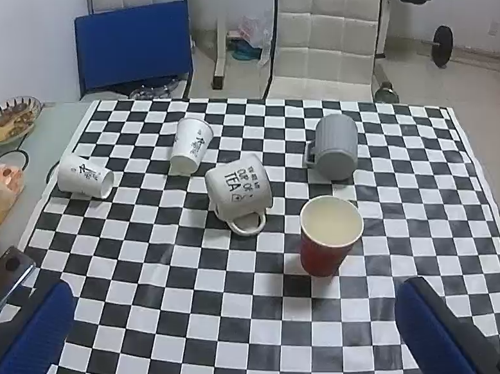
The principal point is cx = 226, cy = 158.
<question>If the camera's axes are x right, y down, z forward, what are the coordinates of the grey mug relative to the camera, in inches?</question>
<answer>(7.4, -1.5, 27.4)</answer>
<question>how far is the red paper cup from the camera along each axis (x right, y down, z forward)? give three numbers in inches.</question>
<answer>(5.1, 4.0, 20.4)</answer>
